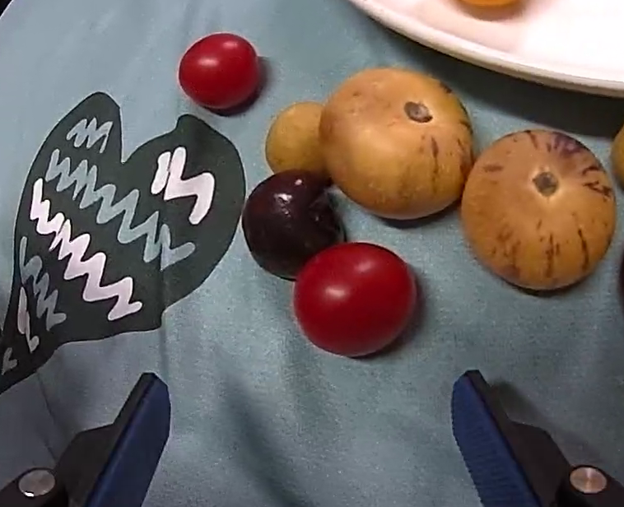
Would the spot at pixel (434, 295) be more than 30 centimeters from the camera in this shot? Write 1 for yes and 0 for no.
0

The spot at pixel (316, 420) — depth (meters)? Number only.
0.141

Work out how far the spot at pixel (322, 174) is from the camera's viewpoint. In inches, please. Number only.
6.0

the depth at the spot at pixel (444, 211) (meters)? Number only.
0.149

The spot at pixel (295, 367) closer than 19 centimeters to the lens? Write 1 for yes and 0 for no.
1

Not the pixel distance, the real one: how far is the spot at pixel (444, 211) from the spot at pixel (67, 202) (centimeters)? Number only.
16.9

